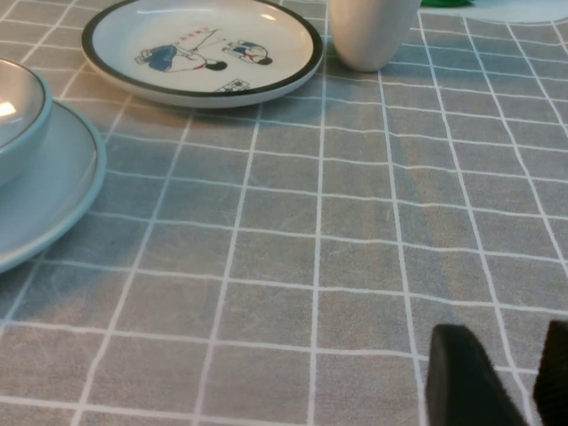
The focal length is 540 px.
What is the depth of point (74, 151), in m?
0.324
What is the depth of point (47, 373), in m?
0.233
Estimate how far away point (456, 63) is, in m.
0.483
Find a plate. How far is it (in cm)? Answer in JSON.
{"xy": [199, 54], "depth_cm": 43.6}
